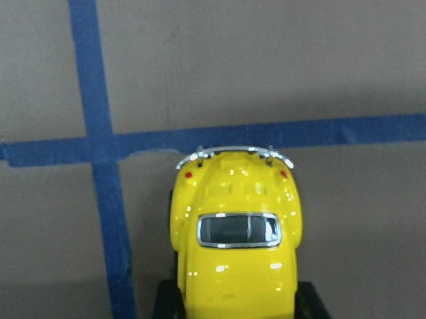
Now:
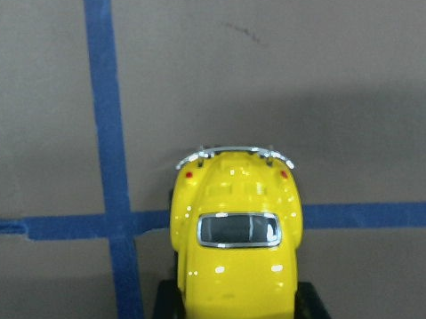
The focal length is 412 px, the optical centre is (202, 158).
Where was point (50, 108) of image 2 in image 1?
[25, 27]
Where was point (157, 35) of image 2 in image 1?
out of view
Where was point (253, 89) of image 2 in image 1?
[231, 0]
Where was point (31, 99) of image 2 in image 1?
[6, 18]
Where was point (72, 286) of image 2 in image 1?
[55, 214]
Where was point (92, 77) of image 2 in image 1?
out of view
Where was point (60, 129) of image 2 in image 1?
[37, 48]
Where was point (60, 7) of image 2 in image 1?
out of view
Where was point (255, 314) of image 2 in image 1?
moved
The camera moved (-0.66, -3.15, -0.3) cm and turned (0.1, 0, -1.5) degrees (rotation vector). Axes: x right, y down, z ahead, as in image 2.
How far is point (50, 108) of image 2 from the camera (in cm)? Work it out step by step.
In image 1: (25, 27)
Lens distortion: small
Corrected for the turn = (25, 27) rotated by (-0.1, 0, 1.5) degrees = (29, 23)
Shift in y = 23 - 108 = -85 px
Pixels from centre = 23 - 158 = -135 px
Depth = (focal length * move down - pixels from centre * move ahead) / shift = (412 * (-3.15) - (-135) * (-0.3)) / (-85) = (-1297.8 - 40.5) / (-85) = -1338.3 / (-85) = 15.7 cm
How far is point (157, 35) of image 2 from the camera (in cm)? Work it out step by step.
In image 1: out of view, so can't triangulate
Depth: about 15.1 cm
